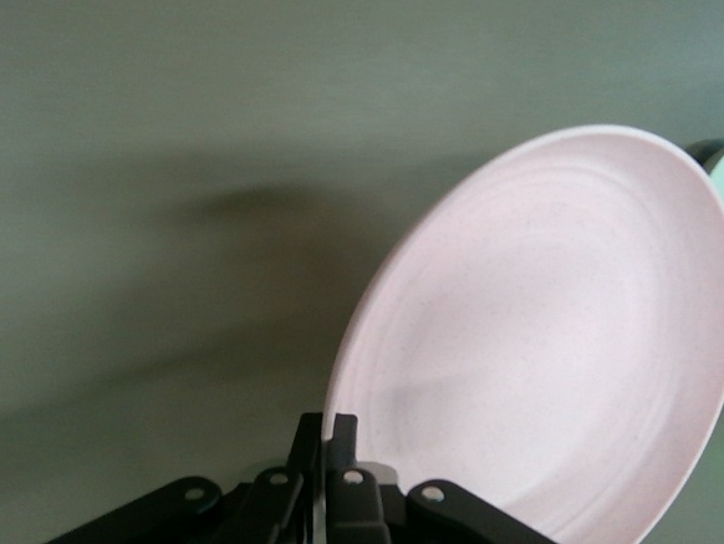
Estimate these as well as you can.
<question>From the camera, how far is pixel (633, 52) (meters)?</question>
<answer>0.337 meters</answer>
<question>Of the pink plate at (554, 349) and pixel (15, 245), which one is farther from the camera?</question>
<answer>the pink plate at (554, 349)</answer>
<question>Report the depth value at pixel (705, 331). I need it in meters.</question>
<answer>0.221 meters</answer>
<question>So how far away from us is pixel (494, 525) in this picture (meters)?</question>
<answer>0.100 meters</answer>
<question>I want to know how far pixel (146, 32) is from the camera. I need it in meters.</question>
<answer>0.196 meters</answer>
<question>What's the range from the camera to pixel (209, 3) (meters)?</question>
<answer>0.206 meters</answer>
<question>Looking at this photo, what's the depth of pixel (709, 375) (meters)?</question>
<answer>0.224 meters</answer>
